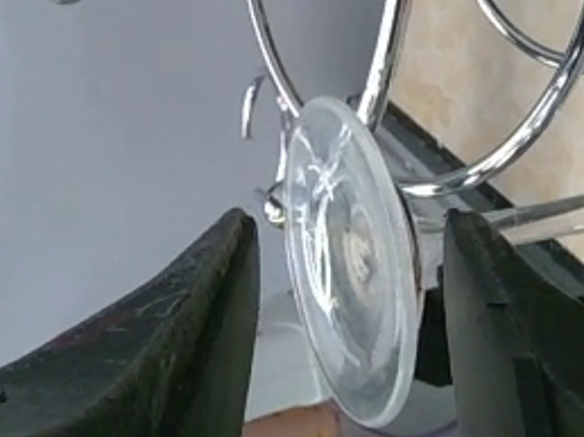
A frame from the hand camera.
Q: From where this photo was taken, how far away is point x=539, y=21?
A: That's 21.4 inches.
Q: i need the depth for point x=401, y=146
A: Close to 30.1 inches.
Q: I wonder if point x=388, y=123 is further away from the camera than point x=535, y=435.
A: Yes
